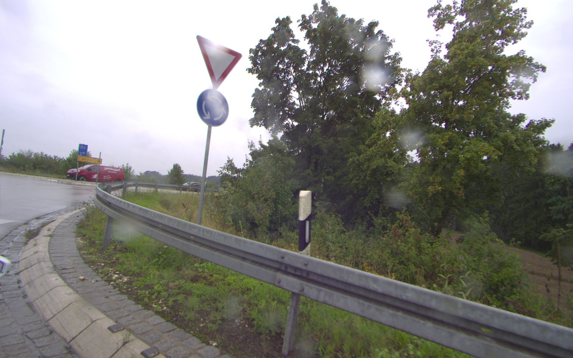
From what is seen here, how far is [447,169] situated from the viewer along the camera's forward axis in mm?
8386

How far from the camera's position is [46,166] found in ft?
123

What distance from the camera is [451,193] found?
8.21m

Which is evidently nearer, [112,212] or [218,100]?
[112,212]

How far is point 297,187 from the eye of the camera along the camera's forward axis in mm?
12923

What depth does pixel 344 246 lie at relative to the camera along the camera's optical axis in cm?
768

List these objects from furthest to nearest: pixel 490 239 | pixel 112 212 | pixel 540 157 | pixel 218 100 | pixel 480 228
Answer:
pixel 540 157
pixel 490 239
pixel 480 228
pixel 218 100
pixel 112 212

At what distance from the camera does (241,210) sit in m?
8.71

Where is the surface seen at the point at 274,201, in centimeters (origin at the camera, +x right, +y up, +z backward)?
(-42, -45, -938)

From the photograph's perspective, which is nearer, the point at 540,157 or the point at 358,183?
the point at 540,157

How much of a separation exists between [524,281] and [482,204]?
2881 millimetres

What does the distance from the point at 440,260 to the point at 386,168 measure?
24.5 feet

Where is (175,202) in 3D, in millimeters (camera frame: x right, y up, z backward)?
(-6313, -838, -16544)

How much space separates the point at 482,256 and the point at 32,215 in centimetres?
1038

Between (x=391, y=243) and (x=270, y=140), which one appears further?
(x=270, y=140)

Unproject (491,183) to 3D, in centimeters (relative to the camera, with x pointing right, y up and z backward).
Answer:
(601, 9, -871)

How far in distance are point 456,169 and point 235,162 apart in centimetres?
927

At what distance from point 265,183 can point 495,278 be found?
5786mm

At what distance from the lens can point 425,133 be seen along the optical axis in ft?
24.5

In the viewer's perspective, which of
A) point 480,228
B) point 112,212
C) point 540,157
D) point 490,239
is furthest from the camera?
point 540,157

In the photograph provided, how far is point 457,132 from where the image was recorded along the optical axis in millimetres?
7301

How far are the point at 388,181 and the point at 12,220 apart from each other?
12262 millimetres

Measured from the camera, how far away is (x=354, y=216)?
15.3 meters
